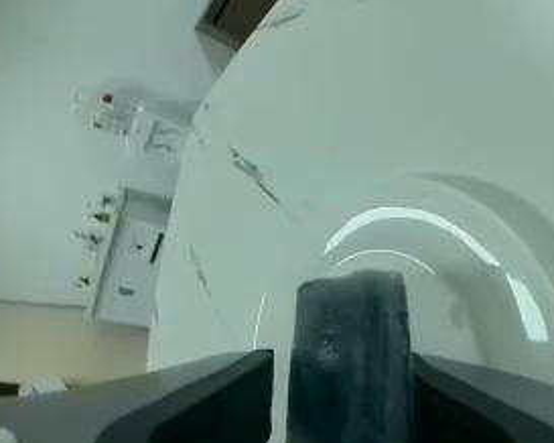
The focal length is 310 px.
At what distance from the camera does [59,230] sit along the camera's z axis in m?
2.578

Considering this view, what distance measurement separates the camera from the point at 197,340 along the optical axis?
12.48 inches

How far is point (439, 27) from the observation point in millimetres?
143

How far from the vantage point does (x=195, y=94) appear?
2.488 m

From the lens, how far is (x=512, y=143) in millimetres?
98

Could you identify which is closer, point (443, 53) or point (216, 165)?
point (443, 53)

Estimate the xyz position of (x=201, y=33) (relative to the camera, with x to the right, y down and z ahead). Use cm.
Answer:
(-65.4, -150.1, 225.8)

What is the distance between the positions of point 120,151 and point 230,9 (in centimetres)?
144.6

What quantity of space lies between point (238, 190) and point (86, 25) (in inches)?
101.95

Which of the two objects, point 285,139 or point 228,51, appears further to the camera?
point 228,51

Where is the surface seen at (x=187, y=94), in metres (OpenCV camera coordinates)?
(-0.771, -1.048, 2.463)

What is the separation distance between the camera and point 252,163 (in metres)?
0.303

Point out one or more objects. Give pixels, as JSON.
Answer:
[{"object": "small dark grey block", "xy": [348, 374]}, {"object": "clear glass plate", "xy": [504, 226]}]

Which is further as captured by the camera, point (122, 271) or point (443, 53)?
point (122, 271)

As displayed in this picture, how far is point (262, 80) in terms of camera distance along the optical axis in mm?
352

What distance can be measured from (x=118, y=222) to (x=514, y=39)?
2.602m

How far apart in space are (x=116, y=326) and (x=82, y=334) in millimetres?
366

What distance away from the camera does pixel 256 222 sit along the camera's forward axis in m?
0.266
